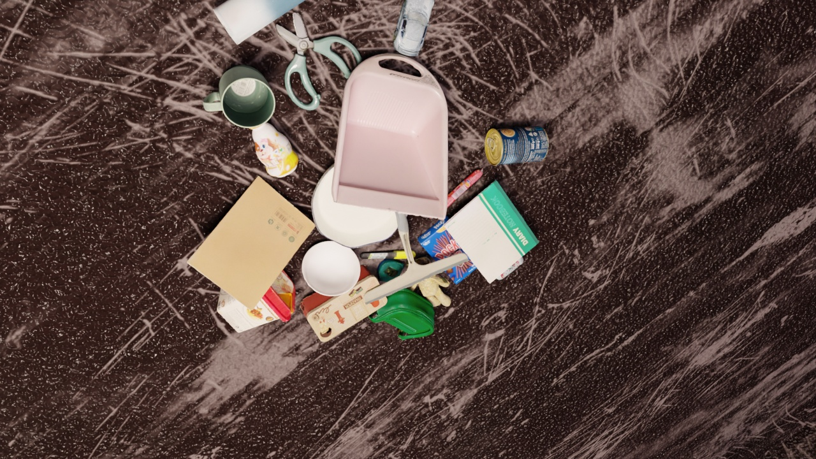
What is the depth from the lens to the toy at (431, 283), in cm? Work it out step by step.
Opposite edges: (415, 259), (451, 303)
True size across the view ≈ 12.9 cm
Size in pixels = sqrt((451 - 415)^2 + (303 - 259)^2) = 57 px
Focal length ≈ 580 px
Depth = focal length * true size / size in pixels = 580 * 12.9 / 57 = 131.3 cm
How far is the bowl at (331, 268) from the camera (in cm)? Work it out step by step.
Opposite edges: (301, 269), (360, 269)
True size across the view ≈ 12.3 cm
Size in pixels = 360 - 301 = 59 px
Depth = focal length * true size / size in pixels = 580 * 12.3 / 59 = 120.9 cm
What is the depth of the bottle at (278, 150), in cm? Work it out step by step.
Opposite edges: (260, 125), (289, 175)
True size across the view ≈ 10.3 cm
Size in pixels = sqrt((289 - 260)^2 + (175 - 125)^2) = 58 px
Depth = focal length * true size / size in pixels = 580 * 10.3 / 58 = 103.0 cm
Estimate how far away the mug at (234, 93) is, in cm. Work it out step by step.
Opposite edges: (218, 83), (274, 110)
True size across the view ≈ 10.3 cm
Size in pixels = sqrt((274 - 218)^2 + (110 - 83)^2) = 62 px
Depth = focal length * true size / size in pixels = 580 * 10.3 / 62 = 96.4 cm
